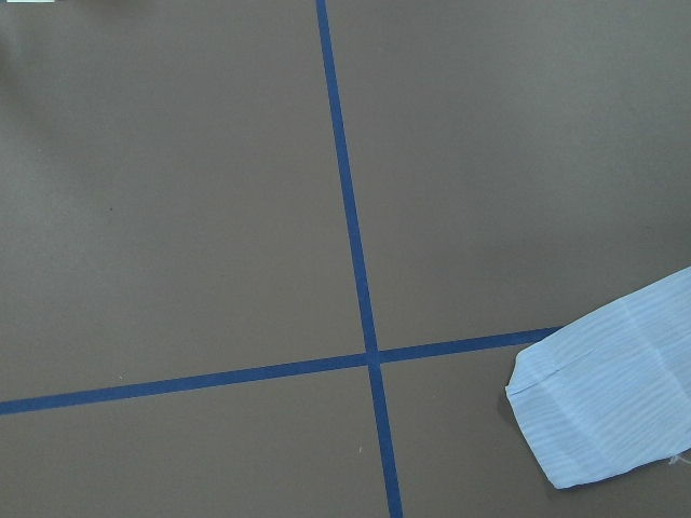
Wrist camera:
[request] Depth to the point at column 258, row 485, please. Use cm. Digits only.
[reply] 38.0
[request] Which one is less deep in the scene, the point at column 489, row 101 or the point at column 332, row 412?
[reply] point at column 332, row 412
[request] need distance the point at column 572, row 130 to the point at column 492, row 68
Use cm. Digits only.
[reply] 9.7
